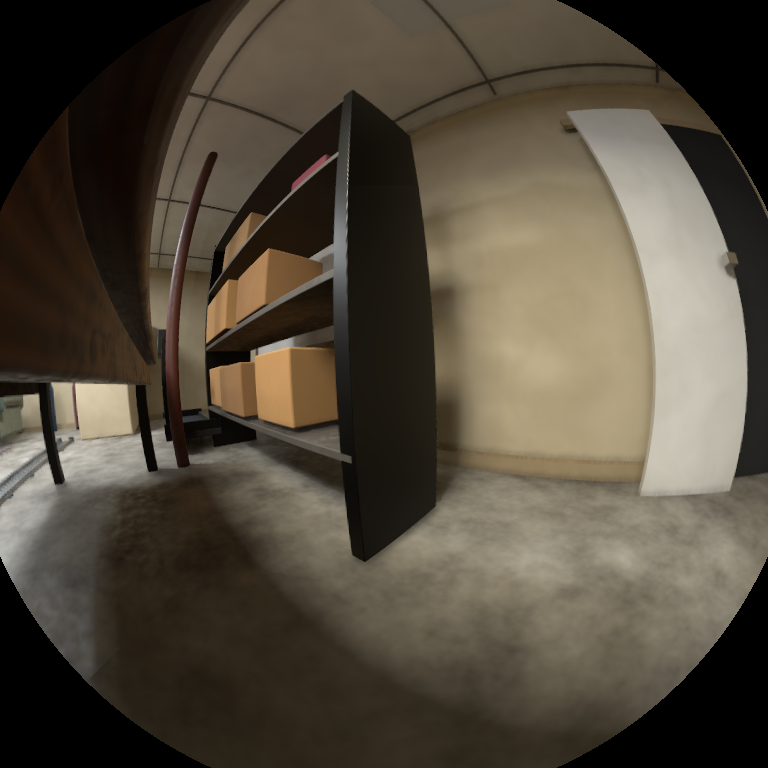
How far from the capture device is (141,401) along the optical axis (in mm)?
1100

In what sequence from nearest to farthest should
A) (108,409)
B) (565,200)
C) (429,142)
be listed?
(565,200), (429,142), (108,409)

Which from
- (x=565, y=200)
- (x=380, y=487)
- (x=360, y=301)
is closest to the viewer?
(x=360, y=301)

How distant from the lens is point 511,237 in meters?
1.144

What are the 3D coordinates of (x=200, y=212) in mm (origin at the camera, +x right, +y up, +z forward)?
(-2275, 2126, 2045)

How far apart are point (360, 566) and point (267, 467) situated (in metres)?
1.080

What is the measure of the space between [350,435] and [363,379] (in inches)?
5.76

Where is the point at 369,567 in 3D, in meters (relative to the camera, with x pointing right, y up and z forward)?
(-0.043, -0.546, 0.618)

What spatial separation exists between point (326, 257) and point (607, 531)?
8.529 feet

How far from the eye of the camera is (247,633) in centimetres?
31.5

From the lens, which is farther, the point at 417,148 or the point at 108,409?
the point at 108,409

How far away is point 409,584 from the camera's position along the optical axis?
0.537 metres

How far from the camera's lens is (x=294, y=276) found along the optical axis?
1.059 m

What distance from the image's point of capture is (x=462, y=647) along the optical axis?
0.999 ft

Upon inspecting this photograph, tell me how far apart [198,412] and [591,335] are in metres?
3.658

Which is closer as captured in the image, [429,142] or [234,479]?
[234,479]

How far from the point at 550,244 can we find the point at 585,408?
34.52 inches

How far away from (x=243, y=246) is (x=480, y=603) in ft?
6.029

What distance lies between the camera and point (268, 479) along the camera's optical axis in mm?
1272

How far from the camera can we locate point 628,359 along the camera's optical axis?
0.818 m

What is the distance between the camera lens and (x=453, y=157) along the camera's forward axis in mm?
1262

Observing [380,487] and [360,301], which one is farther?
[380,487]

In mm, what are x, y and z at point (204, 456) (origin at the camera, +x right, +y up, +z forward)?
(-1391, -562, 1569)
